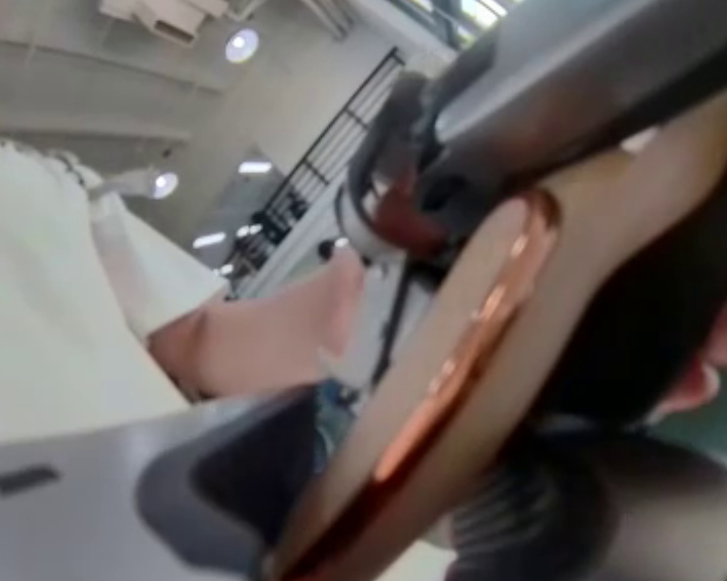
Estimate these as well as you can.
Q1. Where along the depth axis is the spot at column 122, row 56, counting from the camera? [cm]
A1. 345.4 cm

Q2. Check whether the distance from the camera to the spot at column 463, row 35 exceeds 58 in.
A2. Yes

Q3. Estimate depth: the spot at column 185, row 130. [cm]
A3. 614.4 cm

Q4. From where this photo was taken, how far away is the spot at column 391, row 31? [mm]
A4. 3965 mm

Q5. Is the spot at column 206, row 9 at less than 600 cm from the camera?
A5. Yes

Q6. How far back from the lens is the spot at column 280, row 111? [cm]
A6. 588.9 cm

